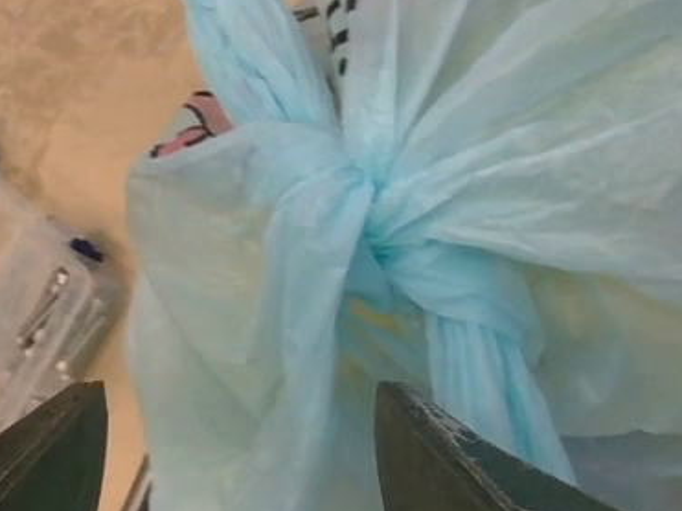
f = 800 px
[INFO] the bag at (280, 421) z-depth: 19.1 centimetres
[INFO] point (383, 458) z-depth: 14.2 centimetres
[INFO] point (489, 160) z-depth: 17.3 centimetres
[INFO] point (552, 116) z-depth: 17.1 centimetres
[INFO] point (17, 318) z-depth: 40.4 centimetres
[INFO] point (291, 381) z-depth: 18.8 centimetres
